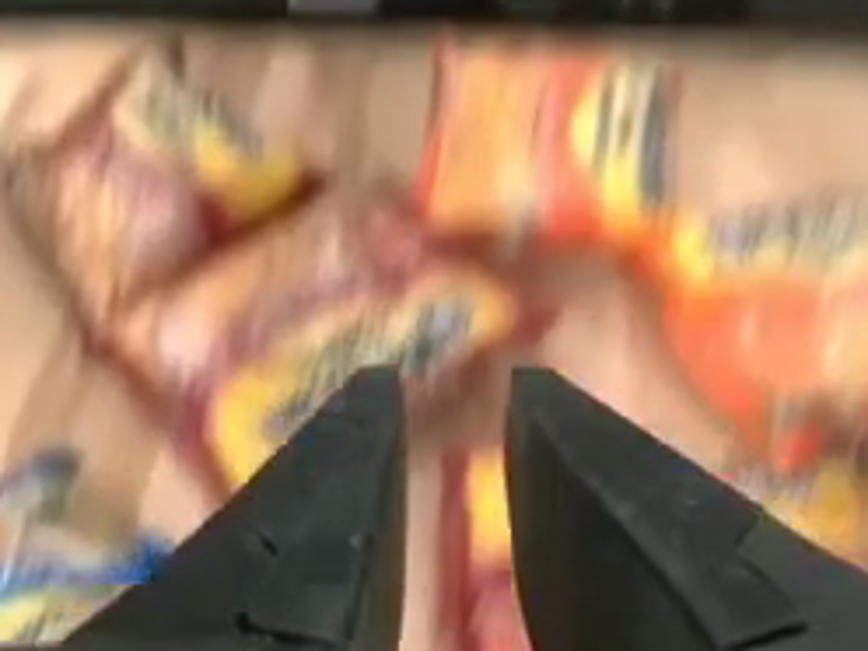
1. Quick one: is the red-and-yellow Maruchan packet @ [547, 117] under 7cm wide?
no
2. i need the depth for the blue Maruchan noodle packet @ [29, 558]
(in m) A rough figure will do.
0.35m
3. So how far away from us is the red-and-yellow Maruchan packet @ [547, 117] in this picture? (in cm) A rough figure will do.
52cm
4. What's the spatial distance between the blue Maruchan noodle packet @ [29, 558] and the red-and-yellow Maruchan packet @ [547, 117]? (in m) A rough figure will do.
0.29m
